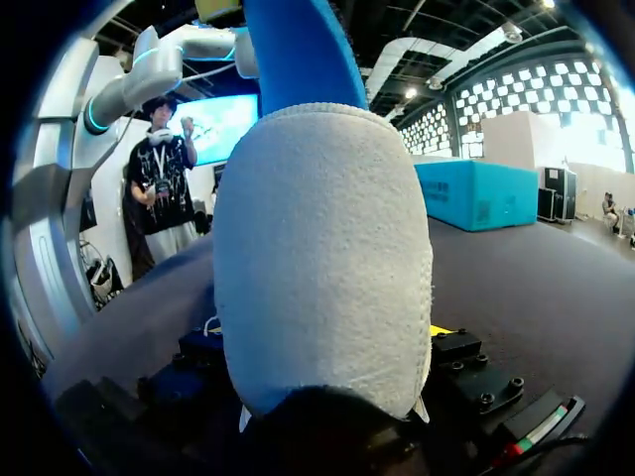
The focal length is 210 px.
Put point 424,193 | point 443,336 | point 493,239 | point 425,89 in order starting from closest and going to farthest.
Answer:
point 443,336
point 493,239
point 424,193
point 425,89

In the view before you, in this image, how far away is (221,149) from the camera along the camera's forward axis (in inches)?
60.36

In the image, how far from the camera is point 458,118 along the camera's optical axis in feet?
14.635

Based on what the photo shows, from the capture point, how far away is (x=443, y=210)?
0.432 m

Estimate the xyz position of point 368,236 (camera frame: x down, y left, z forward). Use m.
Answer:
(-0.002, -0.009, 0.050)

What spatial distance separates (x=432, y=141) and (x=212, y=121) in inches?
247.10

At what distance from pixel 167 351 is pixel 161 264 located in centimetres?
30.3

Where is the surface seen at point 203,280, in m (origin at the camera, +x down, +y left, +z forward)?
(0.051, 0.180, 0.253)

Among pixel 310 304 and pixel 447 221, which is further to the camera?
pixel 447 221

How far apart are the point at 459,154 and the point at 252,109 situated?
5.743m

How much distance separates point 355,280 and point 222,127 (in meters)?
2.012

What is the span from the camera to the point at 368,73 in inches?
154.60

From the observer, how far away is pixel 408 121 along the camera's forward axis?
6.003 metres

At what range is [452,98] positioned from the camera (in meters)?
4.333

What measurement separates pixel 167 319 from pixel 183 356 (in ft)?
0.518

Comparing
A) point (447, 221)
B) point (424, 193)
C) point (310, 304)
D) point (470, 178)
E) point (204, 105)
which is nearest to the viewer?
point (310, 304)

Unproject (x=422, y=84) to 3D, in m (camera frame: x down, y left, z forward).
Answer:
(-4.738, -2.705, 4.438)

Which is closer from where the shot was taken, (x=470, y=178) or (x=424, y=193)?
(x=470, y=178)

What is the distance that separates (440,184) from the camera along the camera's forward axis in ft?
1.405

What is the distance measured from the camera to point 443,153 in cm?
529.3

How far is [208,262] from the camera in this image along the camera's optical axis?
1.058 feet

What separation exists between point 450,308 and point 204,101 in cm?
215.0

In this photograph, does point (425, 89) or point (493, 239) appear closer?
point (493, 239)
